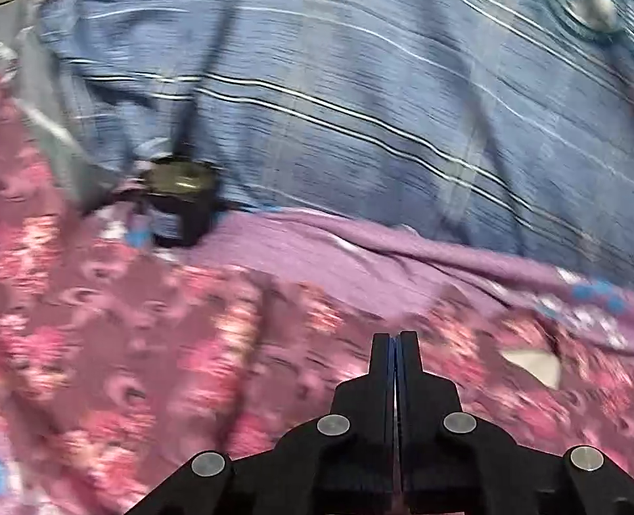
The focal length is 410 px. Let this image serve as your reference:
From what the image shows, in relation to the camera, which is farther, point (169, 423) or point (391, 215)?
point (391, 215)

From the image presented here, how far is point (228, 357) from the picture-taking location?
0.194 meters

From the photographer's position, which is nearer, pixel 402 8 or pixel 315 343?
pixel 315 343

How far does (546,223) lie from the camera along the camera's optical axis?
1.047ft

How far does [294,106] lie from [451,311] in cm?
20.3

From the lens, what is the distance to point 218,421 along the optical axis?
16.8cm

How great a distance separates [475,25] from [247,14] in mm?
192

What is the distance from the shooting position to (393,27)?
0.287m

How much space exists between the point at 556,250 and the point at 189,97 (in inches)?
13.94

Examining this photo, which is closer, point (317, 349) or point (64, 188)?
point (317, 349)

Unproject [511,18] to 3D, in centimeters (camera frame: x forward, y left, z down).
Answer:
(27.3, -15.8, -20.6)

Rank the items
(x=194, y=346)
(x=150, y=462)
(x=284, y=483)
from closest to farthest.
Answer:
(x=284, y=483)
(x=150, y=462)
(x=194, y=346)

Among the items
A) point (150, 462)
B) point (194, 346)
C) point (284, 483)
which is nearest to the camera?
point (284, 483)

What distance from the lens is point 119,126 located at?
1.040 ft

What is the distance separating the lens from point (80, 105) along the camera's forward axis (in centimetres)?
30.3

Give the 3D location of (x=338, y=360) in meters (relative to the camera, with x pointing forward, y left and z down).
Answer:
(0.197, -0.010, 0.051)

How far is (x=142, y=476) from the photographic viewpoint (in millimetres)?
139

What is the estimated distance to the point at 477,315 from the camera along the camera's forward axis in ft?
0.894

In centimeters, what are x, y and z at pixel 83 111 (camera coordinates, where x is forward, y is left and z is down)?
(30.6, 21.8, -12.6)

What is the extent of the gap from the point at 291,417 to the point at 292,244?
15.4 cm

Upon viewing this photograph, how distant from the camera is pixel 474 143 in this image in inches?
12.07

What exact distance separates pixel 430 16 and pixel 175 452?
34.3cm

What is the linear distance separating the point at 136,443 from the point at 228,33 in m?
0.303
